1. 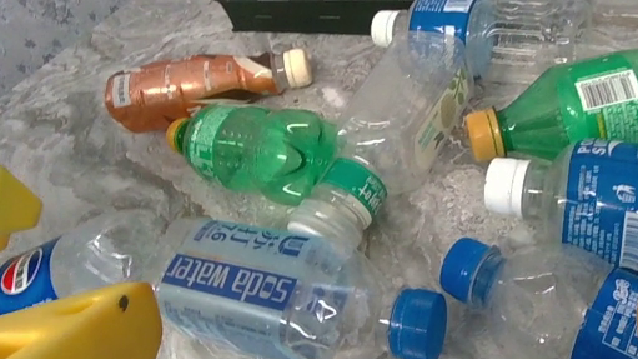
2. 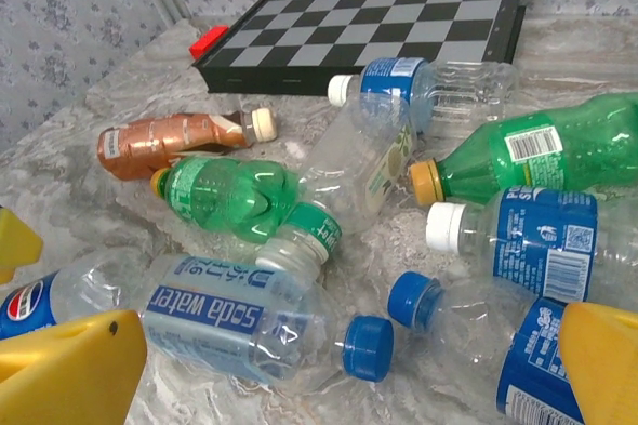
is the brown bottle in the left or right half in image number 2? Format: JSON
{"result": "left"}

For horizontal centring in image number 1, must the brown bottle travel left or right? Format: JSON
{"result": "right"}

